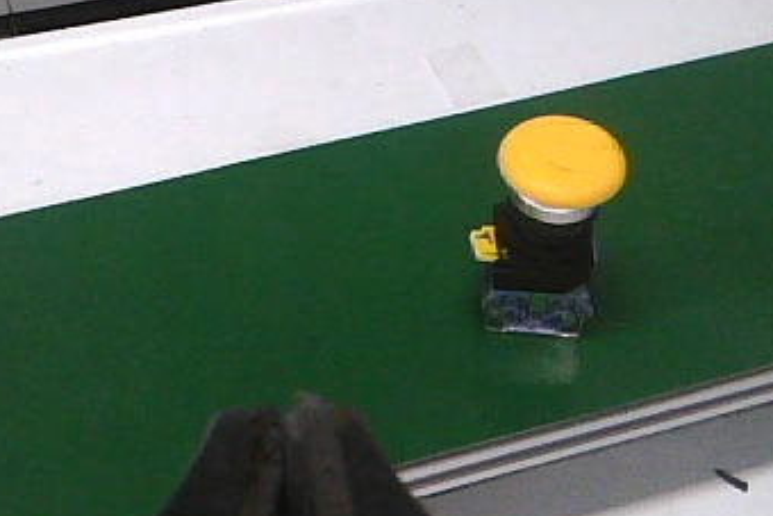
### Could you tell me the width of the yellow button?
3.8 centimetres

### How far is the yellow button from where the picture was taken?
34.3 centimetres

